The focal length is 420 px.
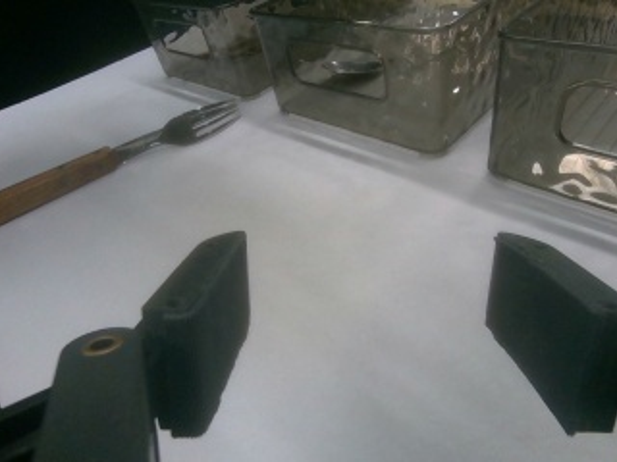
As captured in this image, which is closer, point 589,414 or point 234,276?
point 589,414

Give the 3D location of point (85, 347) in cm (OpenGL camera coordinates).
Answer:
(-3.5, -1.8, -6.7)

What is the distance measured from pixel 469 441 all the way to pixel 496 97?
15.5cm

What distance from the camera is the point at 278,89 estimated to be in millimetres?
321

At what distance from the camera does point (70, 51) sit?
0.521 m

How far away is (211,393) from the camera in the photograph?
0.076 m

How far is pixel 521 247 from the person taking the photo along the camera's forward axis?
86mm

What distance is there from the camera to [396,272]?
0.196m

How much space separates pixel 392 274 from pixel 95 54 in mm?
516

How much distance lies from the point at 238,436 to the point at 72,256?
16.3 cm

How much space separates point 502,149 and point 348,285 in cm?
10.9

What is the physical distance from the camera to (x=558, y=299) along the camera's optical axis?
2.80 inches

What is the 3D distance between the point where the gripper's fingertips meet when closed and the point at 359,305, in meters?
0.080

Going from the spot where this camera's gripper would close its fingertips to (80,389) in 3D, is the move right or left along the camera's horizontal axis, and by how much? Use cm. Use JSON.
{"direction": "left", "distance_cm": 4.5}

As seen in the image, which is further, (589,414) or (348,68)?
(348,68)

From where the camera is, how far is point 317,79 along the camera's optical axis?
28.4 cm

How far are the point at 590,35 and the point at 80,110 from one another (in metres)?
0.445

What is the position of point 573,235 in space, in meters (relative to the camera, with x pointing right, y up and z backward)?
(0.125, -0.002, -0.190)

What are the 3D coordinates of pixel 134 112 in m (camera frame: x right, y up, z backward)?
(-0.162, 0.110, -0.398)

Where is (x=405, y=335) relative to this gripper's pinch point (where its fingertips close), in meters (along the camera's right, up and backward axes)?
(0.025, -0.037, -0.059)

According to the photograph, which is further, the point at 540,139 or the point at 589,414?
the point at 540,139

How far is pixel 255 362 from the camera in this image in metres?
0.176

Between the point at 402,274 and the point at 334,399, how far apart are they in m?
0.067

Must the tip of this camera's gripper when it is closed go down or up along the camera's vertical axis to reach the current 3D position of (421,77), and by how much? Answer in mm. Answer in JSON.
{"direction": "up", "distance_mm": 90}

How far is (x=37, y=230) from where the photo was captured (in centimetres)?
28.3

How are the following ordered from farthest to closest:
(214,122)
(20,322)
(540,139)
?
(214,122)
(20,322)
(540,139)

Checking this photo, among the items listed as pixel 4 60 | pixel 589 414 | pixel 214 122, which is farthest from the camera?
pixel 4 60
